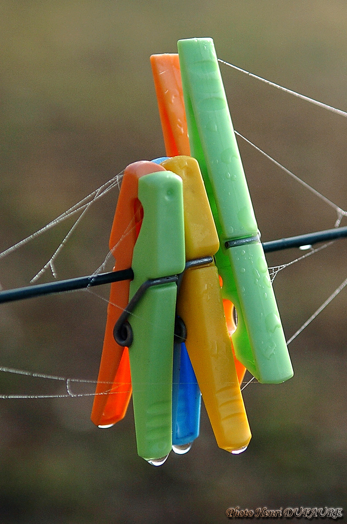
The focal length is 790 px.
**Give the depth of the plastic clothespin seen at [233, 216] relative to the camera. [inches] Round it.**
6 in

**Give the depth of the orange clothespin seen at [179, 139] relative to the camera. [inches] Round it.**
7 in

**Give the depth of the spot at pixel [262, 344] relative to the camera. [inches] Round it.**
6 in

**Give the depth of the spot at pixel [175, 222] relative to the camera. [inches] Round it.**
6 in

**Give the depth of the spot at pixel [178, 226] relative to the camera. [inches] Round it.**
6 in

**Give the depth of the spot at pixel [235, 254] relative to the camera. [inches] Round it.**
6 in

